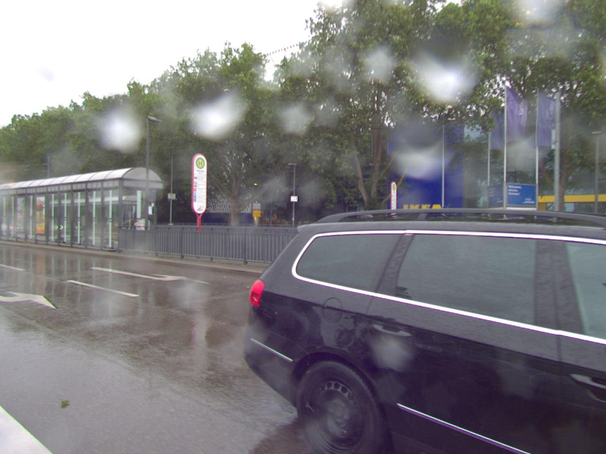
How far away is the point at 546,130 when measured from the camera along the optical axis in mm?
31331

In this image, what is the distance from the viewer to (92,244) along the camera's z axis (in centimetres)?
1718

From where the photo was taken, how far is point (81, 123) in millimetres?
54788

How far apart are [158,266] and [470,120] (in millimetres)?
22460

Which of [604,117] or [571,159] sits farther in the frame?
[571,159]

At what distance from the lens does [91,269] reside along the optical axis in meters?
12.0

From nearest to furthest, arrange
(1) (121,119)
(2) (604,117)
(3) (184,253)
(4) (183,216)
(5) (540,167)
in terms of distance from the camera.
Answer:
(3) (184,253) < (2) (604,117) < (5) (540,167) < (1) (121,119) < (4) (183,216)

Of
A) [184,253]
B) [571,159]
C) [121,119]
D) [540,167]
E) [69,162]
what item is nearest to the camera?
[184,253]

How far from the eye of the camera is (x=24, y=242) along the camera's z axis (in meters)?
22.0

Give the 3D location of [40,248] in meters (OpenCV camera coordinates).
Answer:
(-11.45, 0.92, 18.96)

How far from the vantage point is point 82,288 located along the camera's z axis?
28.8ft

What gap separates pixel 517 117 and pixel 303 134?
15256 millimetres

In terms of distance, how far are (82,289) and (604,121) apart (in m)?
32.0

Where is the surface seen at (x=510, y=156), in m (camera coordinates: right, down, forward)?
(17.47, -5.79, 37.37)

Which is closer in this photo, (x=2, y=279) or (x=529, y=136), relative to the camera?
(x=2, y=279)

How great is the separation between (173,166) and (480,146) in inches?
1443

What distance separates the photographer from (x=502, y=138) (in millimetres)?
32960

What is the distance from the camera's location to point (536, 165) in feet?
104

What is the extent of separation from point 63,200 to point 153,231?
7387 mm

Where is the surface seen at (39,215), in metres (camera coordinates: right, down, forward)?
(-12.53, -0.54, 20.66)

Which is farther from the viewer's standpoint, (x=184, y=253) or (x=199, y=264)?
(x=184, y=253)

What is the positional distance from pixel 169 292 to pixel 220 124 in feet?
92.3

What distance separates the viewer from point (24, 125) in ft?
197
